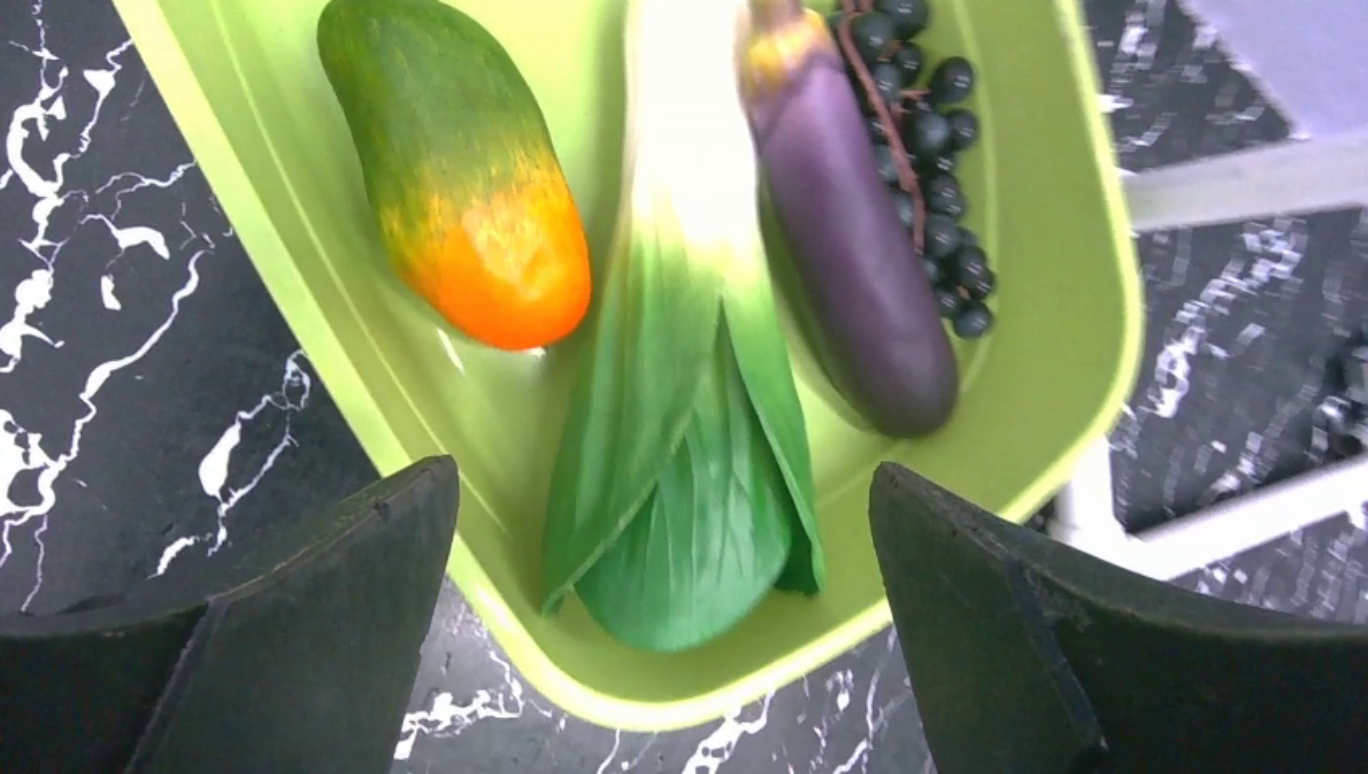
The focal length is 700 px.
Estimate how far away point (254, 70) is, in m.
0.215
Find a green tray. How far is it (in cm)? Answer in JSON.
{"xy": [1034, 260], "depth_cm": 29.8}
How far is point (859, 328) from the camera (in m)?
0.271
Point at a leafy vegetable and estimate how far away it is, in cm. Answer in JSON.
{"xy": [688, 436], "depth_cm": 21.8}
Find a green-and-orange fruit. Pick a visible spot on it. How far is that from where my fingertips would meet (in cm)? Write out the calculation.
Where the fingertips would meet: pixel (660, 476), depth ≈ 14.9 cm
Green-and-orange fruit: pixel (468, 179), depth ≈ 20.5 cm
Forward = object depth − fingertip depth = 20.5 − 14.9 = 5.6 cm
Right of the fingertips ≈ -5.7 cm
Down from the fingertips ≈ -8.1 cm
Straight-line distance = √(forward² + right² + down²) = √(5.6² + (-5.7)² + (-8.1)²) = 11.4 cm
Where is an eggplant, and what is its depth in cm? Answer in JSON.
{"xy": [846, 242], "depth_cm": 25.5}
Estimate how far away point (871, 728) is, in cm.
34.9
